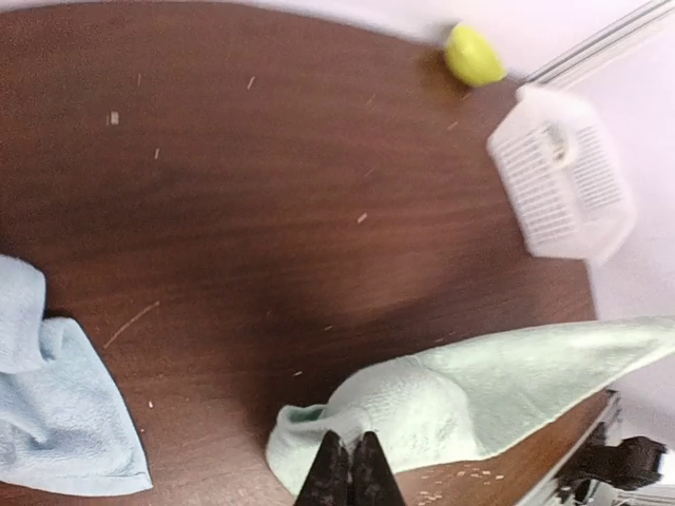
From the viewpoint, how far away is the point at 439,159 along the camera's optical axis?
42.2cm

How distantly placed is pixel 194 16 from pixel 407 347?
0.420 meters

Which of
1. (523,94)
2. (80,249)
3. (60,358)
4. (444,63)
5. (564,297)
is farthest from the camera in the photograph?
(564,297)

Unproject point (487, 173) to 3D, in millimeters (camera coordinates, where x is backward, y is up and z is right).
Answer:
(-470, 129, 202)

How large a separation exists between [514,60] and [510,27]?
0.363ft

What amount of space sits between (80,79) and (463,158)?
0.455 metres

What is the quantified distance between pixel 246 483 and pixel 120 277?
18.8cm

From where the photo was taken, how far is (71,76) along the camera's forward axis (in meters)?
0.226

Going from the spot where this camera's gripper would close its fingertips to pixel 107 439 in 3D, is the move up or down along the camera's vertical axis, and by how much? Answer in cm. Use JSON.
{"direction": "down", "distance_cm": 7.1}

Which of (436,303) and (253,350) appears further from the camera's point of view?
(436,303)

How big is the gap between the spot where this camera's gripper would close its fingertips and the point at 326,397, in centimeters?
20.7

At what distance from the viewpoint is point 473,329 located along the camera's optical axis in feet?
1.284

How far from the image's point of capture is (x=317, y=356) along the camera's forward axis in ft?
0.967

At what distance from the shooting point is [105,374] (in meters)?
0.208

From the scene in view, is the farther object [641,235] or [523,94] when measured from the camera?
[641,235]

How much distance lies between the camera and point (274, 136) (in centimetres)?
31.7

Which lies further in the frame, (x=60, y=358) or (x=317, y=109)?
(x=317, y=109)

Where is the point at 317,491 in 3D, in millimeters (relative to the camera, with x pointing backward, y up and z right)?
(-63, -47, -6)

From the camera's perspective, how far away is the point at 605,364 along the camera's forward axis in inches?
6.77

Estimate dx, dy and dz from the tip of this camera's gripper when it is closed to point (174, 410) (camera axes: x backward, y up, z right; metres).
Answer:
(-0.137, -0.057, -0.130)

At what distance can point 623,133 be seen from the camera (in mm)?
543

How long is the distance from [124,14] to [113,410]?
0.378 m

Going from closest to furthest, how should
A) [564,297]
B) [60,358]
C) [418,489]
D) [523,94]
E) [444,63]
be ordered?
[60,358] < [418,489] < [523,94] < [444,63] < [564,297]

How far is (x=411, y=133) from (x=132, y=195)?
316mm

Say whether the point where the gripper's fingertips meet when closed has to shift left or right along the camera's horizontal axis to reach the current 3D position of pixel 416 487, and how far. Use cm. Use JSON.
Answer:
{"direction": "right", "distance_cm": 7.1}

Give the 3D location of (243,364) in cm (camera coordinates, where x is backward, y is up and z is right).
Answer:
(-26.3, -7.9, -8.1)

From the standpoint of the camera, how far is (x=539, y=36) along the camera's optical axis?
0.510 m
